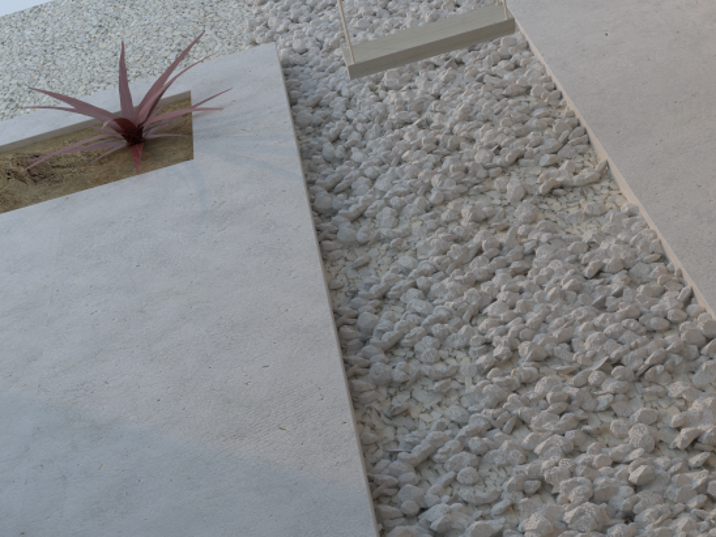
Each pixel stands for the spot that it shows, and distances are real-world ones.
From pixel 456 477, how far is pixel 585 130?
1.42m

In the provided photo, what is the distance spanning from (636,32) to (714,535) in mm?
2157

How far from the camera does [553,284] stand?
2.89m

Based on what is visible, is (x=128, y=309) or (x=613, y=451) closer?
(x=613, y=451)

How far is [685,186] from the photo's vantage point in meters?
3.11

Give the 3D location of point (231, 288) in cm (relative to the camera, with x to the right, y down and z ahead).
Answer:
(-34, 5, 307)

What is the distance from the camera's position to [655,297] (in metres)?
2.83

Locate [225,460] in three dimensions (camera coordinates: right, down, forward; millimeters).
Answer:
(-290, 420, 2495)

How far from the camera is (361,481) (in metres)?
2.35

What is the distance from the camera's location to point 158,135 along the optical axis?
393cm

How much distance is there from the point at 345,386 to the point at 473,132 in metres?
1.30

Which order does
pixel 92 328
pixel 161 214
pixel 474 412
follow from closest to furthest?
pixel 474 412, pixel 92 328, pixel 161 214

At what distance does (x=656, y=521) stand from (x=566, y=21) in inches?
90.5

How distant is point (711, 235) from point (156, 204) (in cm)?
162

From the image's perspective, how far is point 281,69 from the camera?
14.0 feet

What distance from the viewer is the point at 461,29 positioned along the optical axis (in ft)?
10.7

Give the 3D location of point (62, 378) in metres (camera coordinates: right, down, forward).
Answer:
(-0.76, 0.28, 2.90)

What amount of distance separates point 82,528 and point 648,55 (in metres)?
2.33

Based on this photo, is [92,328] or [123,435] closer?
[123,435]

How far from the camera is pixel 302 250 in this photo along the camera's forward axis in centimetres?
315

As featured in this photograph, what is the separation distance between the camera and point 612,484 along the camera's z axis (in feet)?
7.56

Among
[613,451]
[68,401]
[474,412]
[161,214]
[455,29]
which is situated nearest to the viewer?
[613,451]

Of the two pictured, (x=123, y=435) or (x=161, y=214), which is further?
(x=161, y=214)
